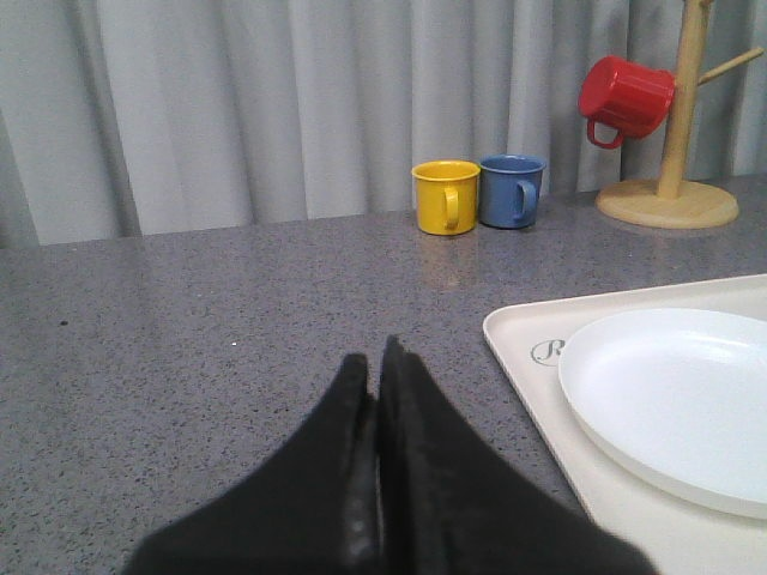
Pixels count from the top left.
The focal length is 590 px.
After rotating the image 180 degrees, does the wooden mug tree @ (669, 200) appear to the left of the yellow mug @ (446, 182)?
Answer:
Yes
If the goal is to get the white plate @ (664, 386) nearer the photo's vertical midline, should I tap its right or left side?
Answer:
Right
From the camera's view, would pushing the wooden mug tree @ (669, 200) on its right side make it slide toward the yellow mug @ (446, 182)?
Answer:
Yes
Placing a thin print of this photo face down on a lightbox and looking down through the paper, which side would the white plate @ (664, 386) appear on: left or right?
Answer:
Left
